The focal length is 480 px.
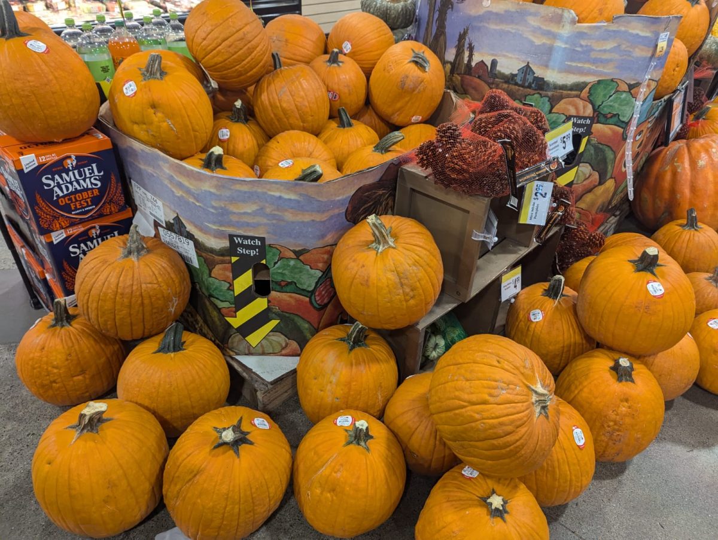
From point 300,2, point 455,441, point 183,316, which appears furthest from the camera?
point 300,2

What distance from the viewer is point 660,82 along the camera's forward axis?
271cm

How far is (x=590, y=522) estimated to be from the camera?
163 cm

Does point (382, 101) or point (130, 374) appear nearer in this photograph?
point (130, 374)

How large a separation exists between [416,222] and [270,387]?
2.66ft

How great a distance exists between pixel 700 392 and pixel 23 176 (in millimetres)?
2880

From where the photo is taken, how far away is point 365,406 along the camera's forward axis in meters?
1.67

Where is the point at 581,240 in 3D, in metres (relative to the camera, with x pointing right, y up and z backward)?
(1.08, 0.14, -2.34)

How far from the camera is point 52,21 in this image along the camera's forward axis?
156 inches

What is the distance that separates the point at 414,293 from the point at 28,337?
1.40 meters

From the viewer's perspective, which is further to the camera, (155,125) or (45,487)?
(155,125)

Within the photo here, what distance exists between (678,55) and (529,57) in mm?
1090

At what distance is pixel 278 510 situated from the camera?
1.58m

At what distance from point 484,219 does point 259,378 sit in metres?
0.99

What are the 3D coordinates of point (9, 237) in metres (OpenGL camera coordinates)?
(-1.69, 0.16, -2.31)

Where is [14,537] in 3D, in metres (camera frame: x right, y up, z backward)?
(-1.06, -0.83, -1.48)

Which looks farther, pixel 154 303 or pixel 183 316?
pixel 183 316

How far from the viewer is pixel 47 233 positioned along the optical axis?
5.78 feet

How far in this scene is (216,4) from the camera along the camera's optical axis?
6.04 feet

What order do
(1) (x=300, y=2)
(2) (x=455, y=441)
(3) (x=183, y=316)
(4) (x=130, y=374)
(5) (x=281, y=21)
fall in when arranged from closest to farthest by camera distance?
1. (2) (x=455, y=441)
2. (4) (x=130, y=374)
3. (3) (x=183, y=316)
4. (5) (x=281, y=21)
5. (1) (x=300, y=2)

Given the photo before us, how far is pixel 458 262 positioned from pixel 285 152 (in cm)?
85

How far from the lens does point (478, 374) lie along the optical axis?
4.27ft

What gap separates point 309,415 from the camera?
1.75 meters
